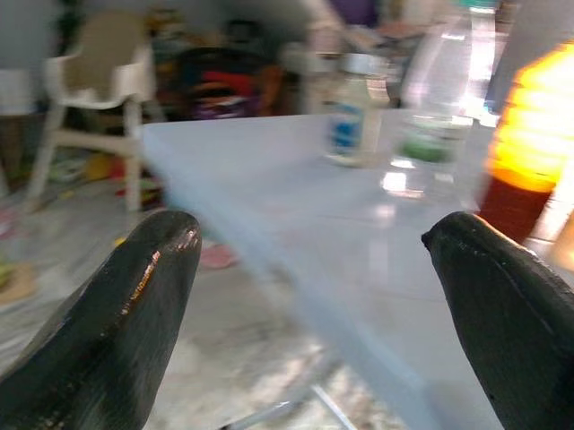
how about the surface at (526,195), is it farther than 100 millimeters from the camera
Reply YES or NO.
YES

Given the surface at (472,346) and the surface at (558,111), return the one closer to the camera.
surface at (472,346)

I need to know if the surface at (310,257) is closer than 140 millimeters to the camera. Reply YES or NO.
NO

